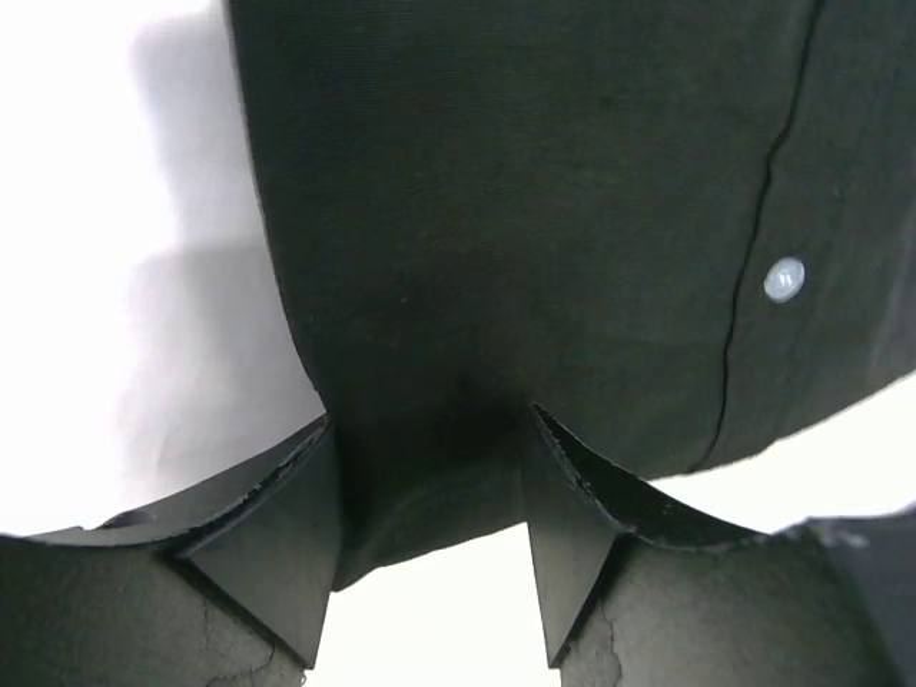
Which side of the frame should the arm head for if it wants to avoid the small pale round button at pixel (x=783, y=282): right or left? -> left
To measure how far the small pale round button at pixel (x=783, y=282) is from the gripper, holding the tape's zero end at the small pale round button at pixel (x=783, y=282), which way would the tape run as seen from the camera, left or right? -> left
